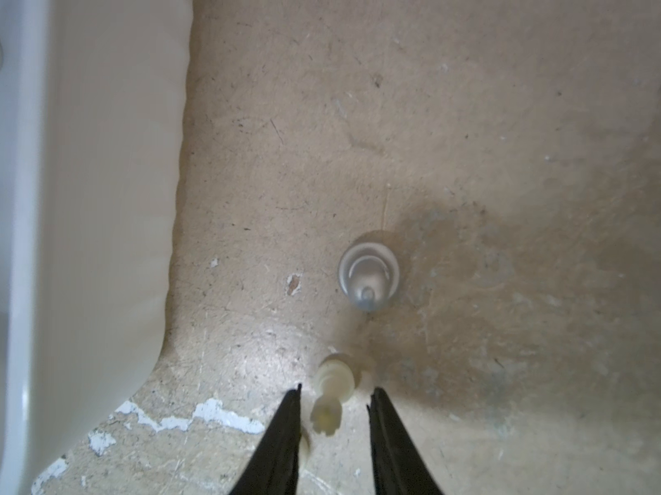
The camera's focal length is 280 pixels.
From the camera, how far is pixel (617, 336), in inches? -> 4.3 in.
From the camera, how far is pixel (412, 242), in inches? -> 4.6 in.
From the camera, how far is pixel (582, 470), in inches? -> 4.5 in.
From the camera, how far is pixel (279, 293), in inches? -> 5.0 in.
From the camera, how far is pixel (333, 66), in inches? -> 4.6 in.
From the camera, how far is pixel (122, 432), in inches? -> 5.6 in.
